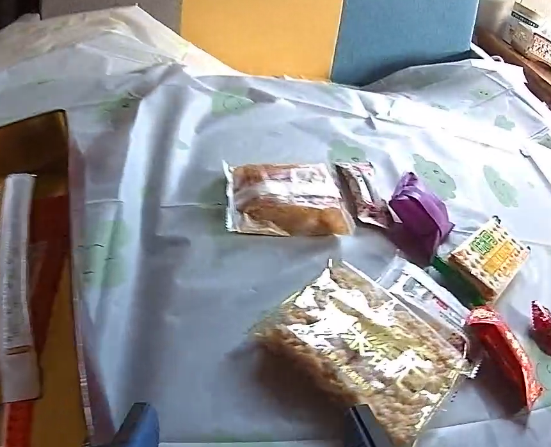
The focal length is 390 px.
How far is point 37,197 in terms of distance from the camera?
0.815ft

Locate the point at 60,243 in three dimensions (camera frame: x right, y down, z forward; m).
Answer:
(-0.136, 0.007, 0.224)

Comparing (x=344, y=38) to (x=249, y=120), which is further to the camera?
(x=344, y=38)

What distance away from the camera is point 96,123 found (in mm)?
350

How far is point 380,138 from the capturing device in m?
0.404

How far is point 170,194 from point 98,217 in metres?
0.056

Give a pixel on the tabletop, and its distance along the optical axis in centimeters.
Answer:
(150, 257), 24.3 centimeters

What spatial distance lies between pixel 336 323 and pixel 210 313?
0.072 meters

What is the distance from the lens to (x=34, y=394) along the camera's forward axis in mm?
159

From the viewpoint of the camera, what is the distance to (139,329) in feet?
0.675

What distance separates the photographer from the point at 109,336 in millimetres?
200

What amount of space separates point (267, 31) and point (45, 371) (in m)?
0.906

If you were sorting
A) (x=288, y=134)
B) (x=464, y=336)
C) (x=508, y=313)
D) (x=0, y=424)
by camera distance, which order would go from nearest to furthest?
(x=0, y=424)
(x=464, y=336)
(x=508, y=313)
(x=288, y=134)

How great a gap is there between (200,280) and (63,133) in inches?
6.99

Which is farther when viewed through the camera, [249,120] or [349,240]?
[249,120]

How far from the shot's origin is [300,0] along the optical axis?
846mm

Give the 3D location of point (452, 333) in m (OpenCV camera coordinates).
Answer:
(0.111, 0.063, 0.220)

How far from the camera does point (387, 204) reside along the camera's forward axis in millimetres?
304
